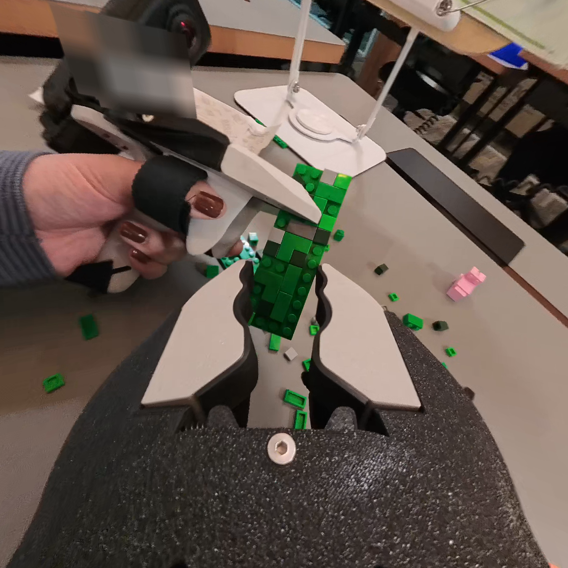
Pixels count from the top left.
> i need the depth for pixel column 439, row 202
~376 mm
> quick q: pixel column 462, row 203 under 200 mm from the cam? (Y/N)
N
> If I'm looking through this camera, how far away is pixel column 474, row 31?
~229 mm
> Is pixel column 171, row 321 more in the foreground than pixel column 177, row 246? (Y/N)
Y
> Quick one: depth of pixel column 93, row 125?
~124 mm
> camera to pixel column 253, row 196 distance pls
~128 mm
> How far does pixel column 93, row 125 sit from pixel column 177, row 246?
~72 mm
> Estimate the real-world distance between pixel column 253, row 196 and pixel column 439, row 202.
~370 mm
